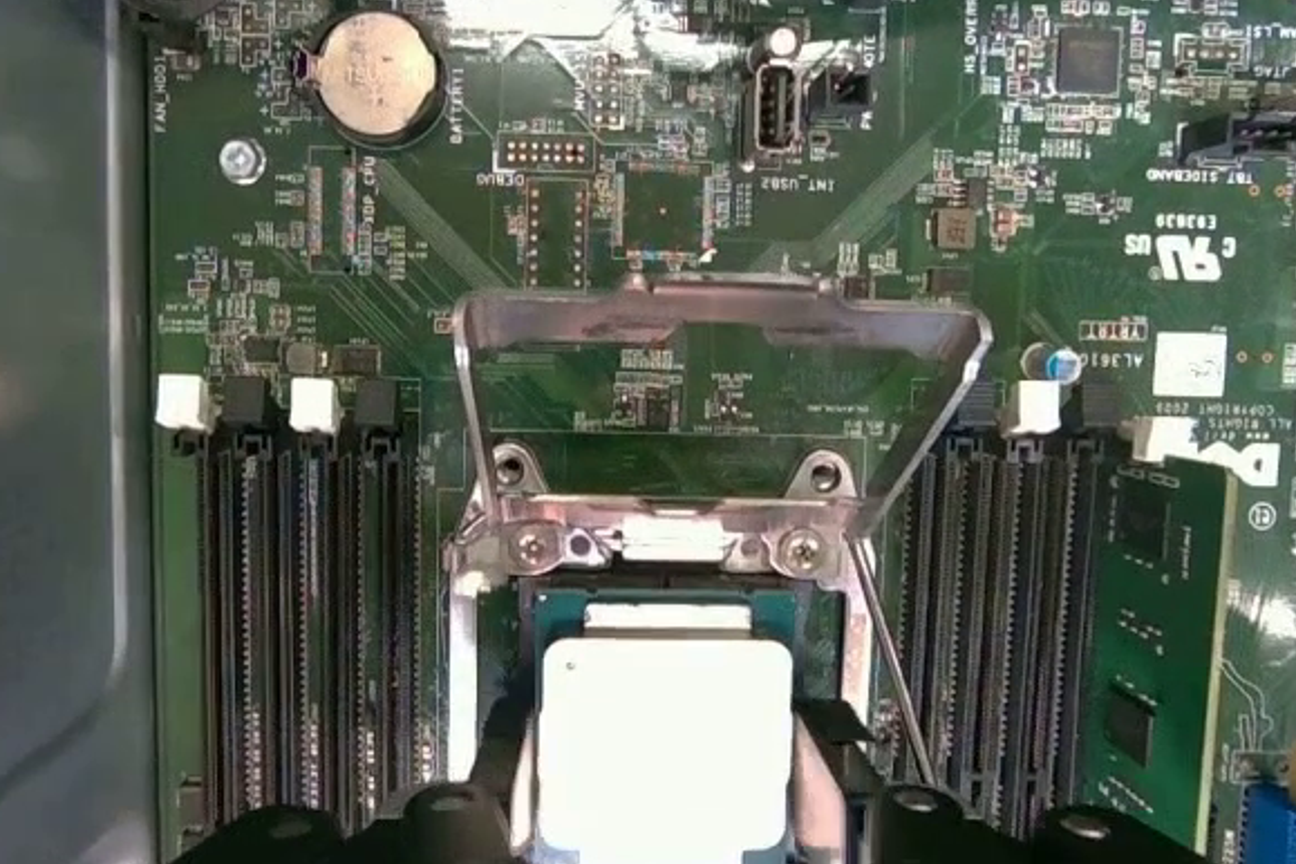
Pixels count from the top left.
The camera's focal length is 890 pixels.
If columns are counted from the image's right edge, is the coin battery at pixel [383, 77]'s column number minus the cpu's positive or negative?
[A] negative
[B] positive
B

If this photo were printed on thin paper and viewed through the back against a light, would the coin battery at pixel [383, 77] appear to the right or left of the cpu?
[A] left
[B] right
B

